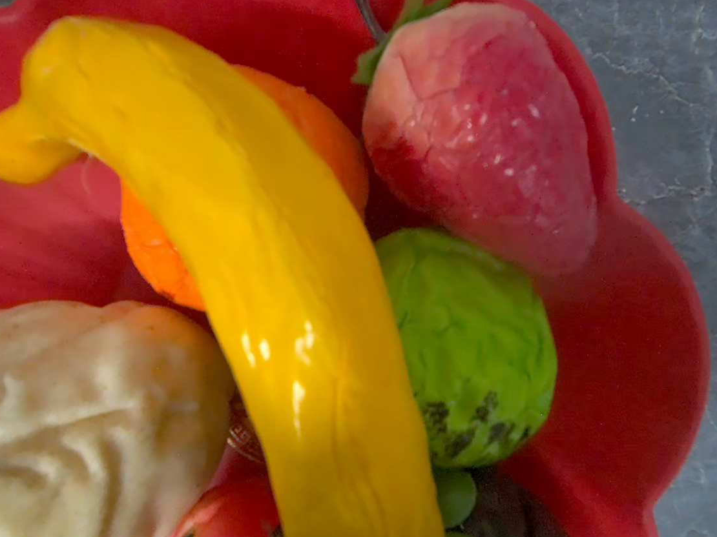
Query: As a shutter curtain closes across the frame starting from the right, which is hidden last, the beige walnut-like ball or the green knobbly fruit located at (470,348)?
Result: the beige walnut-like ball
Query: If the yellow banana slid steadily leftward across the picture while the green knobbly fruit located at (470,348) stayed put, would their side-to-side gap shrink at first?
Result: no
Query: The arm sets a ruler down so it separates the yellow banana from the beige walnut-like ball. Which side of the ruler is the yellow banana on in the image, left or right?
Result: right
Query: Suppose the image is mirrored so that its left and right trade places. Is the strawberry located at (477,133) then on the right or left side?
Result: left
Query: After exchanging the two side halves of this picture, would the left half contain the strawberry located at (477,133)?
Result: yes
